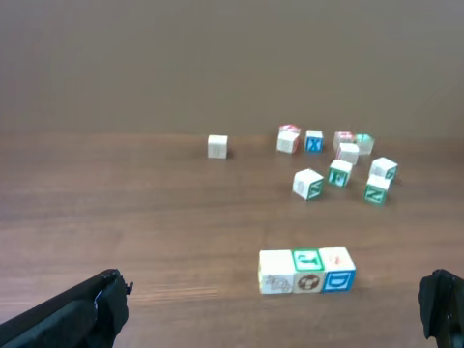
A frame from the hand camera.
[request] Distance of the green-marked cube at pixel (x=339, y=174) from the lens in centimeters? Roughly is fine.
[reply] 49
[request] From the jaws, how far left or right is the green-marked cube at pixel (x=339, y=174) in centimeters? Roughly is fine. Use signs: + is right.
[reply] 9
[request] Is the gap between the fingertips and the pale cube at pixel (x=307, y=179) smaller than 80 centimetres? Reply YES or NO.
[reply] YES
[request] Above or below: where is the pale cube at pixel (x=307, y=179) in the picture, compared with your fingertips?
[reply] above
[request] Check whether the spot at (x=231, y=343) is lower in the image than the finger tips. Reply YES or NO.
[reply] YES
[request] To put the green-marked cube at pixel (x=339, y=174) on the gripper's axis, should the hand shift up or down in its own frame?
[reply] down
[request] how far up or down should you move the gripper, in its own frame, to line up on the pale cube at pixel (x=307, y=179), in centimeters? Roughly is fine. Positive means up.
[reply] -13
